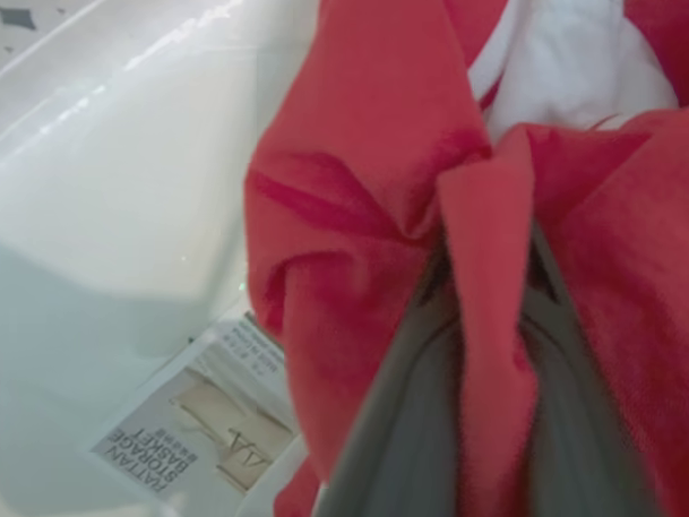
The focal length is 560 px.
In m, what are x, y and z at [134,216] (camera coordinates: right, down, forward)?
(-0.048, -0.010, 0.143)

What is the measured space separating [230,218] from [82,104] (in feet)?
0.134

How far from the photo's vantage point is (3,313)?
0.471 ft

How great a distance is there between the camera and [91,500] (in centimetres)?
16.6

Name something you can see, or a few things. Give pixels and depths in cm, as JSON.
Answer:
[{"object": "paper label", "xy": [204, 434], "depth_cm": 16.5}, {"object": "basket floor", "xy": [33, 174], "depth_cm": 13.1}]

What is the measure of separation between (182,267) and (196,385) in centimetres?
3.2

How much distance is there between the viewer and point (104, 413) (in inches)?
6.33

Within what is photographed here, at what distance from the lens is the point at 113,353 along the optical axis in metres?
0.156

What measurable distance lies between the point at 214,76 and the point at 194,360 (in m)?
0.073

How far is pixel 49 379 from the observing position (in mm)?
154

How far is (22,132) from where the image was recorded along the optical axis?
0.410 feet

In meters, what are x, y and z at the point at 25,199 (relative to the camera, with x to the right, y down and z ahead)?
(-0.066, -0.013, 0.133)

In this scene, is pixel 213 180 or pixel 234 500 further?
pixel 234 500

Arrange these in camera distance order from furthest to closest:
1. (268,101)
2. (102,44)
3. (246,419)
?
(246,419) → (268,101) → (102,44)

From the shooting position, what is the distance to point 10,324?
14.5cm

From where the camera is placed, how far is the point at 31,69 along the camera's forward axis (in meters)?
0.114

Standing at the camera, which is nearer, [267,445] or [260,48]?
[260,48]

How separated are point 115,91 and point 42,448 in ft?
0.300
